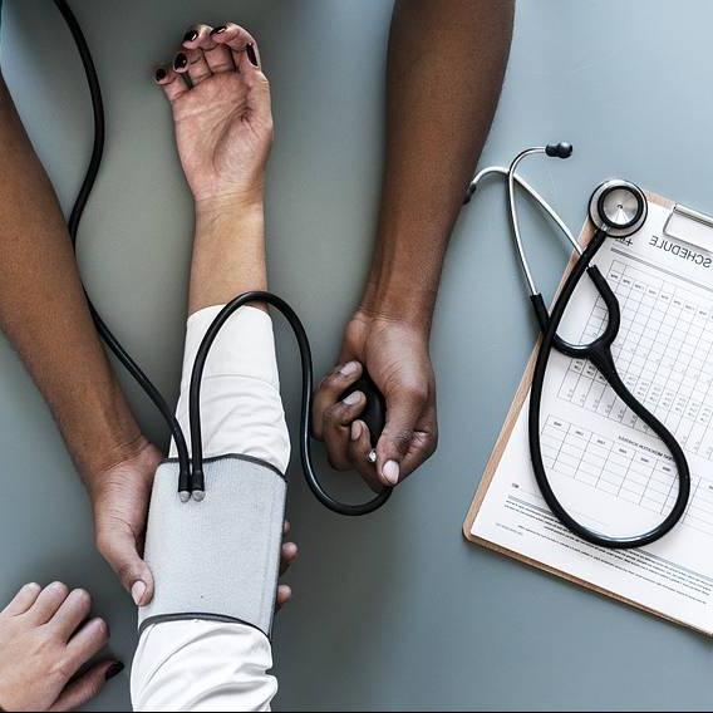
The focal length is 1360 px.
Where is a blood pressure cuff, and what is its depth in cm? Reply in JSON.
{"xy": [216, 544], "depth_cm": 98.7}
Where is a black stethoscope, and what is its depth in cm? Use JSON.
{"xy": [609, 222], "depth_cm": 112.5}
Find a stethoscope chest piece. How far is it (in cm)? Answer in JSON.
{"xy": [618, 207], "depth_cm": 114.1}
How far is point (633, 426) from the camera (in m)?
1.141
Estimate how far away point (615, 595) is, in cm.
113.5
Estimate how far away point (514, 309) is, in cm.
114.7
